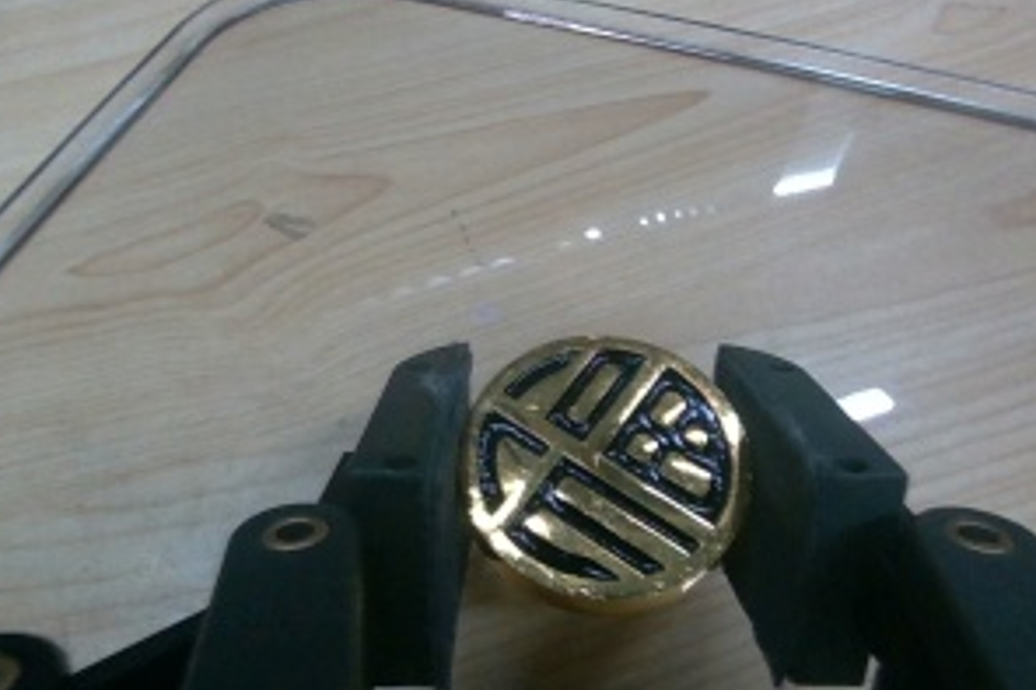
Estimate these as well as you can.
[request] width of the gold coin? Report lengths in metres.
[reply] 0.031 meters
